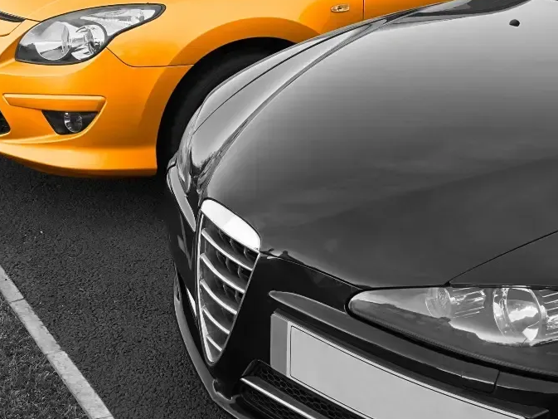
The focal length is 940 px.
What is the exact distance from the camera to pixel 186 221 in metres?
2.40

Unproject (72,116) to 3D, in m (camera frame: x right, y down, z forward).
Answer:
(-0.83, -0.37, 3.70)

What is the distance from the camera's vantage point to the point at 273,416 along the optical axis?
2.07 metres

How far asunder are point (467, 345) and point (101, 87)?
228cm

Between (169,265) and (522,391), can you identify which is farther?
(169,265)

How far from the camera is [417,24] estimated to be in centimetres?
287

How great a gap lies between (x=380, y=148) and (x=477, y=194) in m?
0.29

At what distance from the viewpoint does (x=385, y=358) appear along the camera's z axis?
1.77 metres

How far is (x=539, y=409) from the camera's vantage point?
1665 mm

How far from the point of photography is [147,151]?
3758 millimetres

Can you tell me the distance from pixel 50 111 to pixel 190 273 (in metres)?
1.61

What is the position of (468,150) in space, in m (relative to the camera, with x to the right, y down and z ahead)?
(0.40, -0.13, 2.04)

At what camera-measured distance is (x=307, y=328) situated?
6.15ft

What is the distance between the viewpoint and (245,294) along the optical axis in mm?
2008

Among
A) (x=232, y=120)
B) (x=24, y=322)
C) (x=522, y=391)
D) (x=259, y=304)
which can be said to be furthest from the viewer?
(x=24, y=322)

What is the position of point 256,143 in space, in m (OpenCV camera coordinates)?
(-0.06, -0.16, 2.31)

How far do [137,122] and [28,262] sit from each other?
2.27 ft

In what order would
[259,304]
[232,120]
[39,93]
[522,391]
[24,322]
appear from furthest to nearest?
[39,93] > [24,322] > [232,120] > [259,304] > [522,391]

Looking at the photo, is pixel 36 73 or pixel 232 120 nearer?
pixel 232 120

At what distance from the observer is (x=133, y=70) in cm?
365

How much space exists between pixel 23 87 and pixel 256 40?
3.21 feet

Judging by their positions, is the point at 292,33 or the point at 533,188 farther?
the point at 292,33

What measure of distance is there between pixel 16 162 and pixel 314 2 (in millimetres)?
1417
